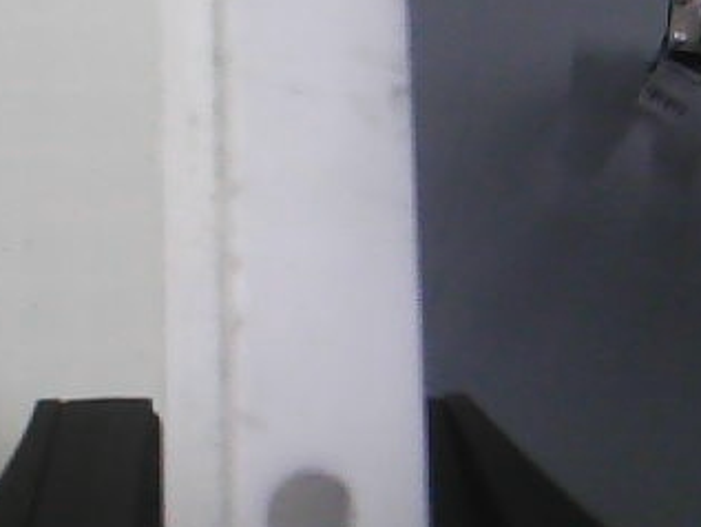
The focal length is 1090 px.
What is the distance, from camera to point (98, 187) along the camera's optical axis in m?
0.300

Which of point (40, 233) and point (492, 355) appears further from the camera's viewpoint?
point (492, 355)

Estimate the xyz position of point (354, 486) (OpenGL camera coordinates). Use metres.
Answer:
(0.000, -0.016, -0.082)

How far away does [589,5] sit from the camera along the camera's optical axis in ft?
3.899

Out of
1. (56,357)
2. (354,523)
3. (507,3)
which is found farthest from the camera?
(507,3)

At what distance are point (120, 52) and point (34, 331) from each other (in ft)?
0.268

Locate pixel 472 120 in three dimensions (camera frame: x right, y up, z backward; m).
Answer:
(0.137, 0.163, -1.251)

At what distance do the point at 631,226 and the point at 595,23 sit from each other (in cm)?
22.3

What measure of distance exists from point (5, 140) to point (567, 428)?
3.381 feet

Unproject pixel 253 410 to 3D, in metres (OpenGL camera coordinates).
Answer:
(-0.007, -0.011, -0.082)

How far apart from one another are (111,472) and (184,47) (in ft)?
0.125

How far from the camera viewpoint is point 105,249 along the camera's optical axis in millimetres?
300

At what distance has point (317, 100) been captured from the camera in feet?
0.287

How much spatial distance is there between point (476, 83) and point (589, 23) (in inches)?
5.31

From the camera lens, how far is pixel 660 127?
49.16 inches

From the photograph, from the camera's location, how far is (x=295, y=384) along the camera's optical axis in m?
0.083

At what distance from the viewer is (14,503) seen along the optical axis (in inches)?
3.67

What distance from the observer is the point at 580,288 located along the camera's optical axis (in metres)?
1.214

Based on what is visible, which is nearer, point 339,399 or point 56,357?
point 339,399

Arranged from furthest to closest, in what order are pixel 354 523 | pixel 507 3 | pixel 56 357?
1. pixel 507 3
2. pixel 56 357
3. pixel 354 523

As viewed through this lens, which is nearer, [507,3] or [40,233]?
[40,233]

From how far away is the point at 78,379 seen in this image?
11.73 inches

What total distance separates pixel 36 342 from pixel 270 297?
22.8cm
